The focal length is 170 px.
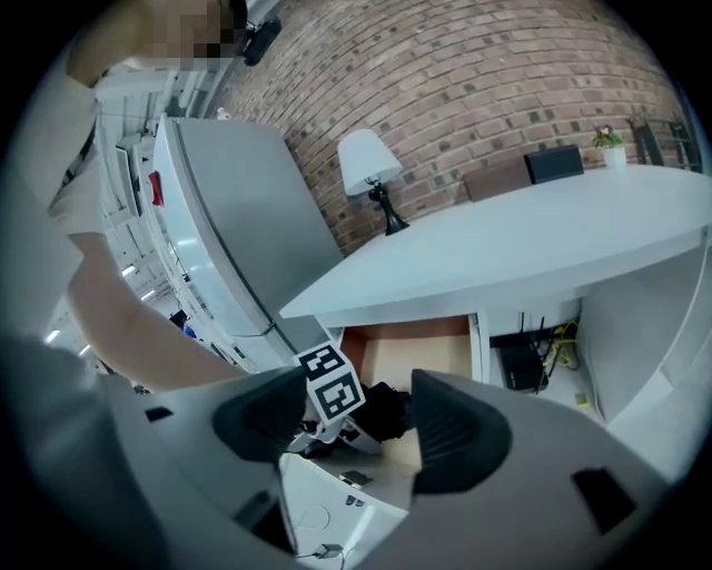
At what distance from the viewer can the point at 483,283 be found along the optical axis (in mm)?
140

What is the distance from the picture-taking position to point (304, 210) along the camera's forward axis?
26.89 inches

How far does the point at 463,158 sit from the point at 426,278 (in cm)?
61.6

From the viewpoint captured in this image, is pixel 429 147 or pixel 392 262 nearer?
pixel 392 262

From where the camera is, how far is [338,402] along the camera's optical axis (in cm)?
19.6

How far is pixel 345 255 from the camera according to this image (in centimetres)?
91.3

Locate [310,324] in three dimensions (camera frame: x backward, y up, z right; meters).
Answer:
(-0.592, -0.143, -0.170)

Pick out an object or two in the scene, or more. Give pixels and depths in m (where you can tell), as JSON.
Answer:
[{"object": "umbrella", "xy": [384, 409], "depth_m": 0.252}, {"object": "grey cabinet", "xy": [234, 223], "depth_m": 0.423}, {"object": "lamp", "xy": [366, 167], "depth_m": 0.444}, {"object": "drawer", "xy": [422, 355], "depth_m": 0.354}, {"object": "black box", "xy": [520, 362]}]

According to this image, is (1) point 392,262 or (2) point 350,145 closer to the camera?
(1) point 392,262

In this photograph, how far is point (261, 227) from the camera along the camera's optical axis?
0.50 m

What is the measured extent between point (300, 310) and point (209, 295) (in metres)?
0.51

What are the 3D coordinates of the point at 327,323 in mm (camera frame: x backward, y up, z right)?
(-365, -85, -67)

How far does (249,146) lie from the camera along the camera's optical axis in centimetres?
48.5

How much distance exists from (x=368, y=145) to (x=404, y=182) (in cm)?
23.4

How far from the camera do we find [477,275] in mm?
145

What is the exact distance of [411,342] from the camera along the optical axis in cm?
39.0

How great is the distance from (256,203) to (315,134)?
1.595ft

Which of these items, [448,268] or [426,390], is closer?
[426,390]
